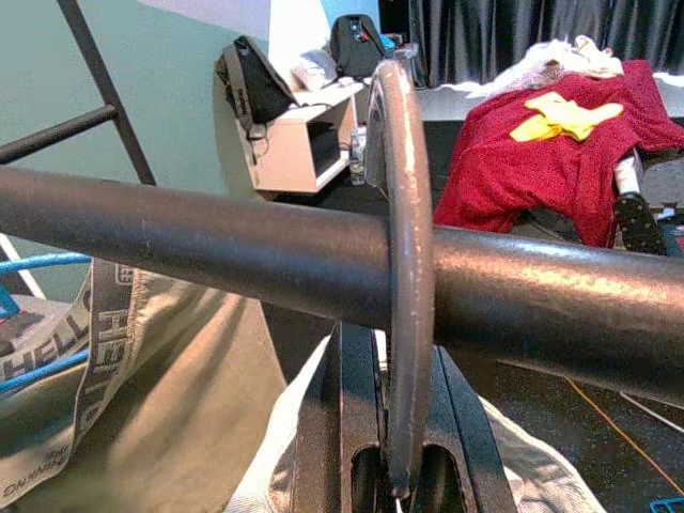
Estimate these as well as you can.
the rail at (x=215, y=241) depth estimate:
8.9 centimetres.
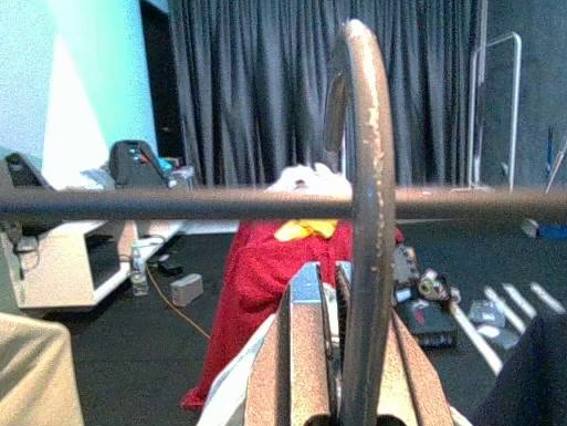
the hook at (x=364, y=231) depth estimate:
5.5 centimetres.
